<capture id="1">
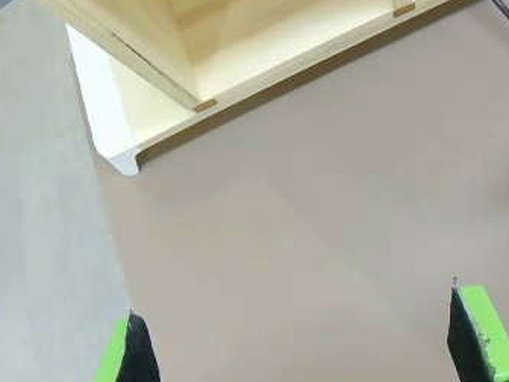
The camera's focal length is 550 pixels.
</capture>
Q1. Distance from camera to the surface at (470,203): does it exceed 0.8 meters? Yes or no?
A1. No

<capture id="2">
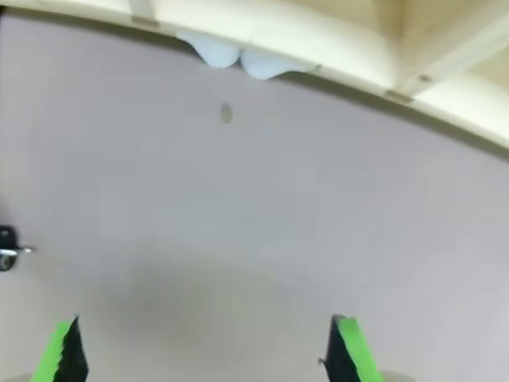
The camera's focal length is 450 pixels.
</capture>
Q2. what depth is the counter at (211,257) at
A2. About 0.349 meters

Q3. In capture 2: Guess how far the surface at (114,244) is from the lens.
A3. About 0.340 meters

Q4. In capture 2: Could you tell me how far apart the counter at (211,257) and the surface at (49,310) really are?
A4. About 0.141 meters

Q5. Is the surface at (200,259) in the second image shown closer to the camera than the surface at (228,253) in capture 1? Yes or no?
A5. Yes

